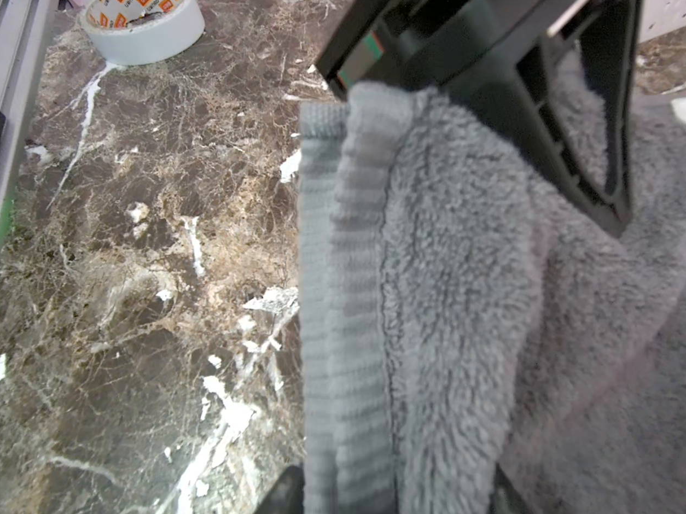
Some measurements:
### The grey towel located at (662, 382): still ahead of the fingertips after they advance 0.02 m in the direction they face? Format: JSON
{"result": true}

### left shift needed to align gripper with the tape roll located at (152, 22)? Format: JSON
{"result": true}

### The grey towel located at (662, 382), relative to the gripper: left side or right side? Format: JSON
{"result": "right"}

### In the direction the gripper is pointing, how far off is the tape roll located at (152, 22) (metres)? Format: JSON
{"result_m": 0.285}

